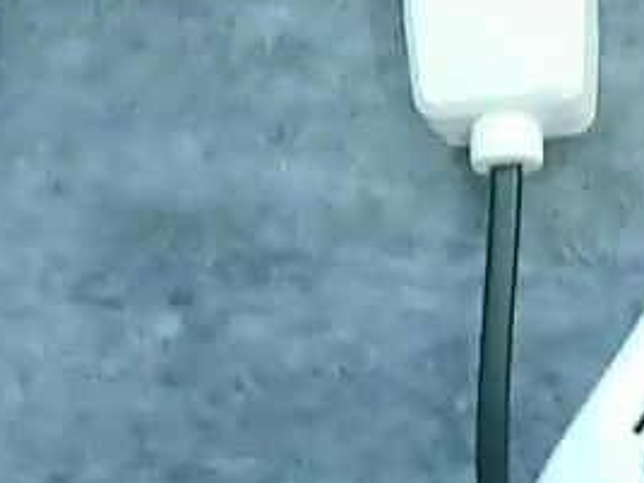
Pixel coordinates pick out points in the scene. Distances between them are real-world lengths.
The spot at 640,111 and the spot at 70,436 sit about 4.5 inches from each other.
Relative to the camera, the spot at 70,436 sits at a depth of 7.9 inches.
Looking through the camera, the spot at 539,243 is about 7.0 inches away.
